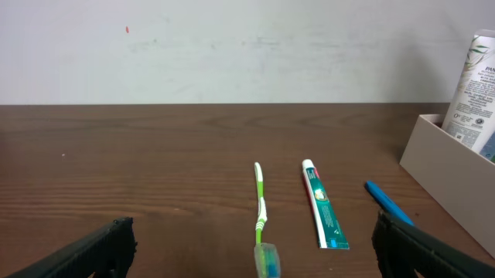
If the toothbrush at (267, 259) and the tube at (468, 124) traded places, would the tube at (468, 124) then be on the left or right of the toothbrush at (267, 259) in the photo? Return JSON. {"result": "left"}
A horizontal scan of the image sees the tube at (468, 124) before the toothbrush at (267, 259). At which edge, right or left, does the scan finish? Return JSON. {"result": "left"}
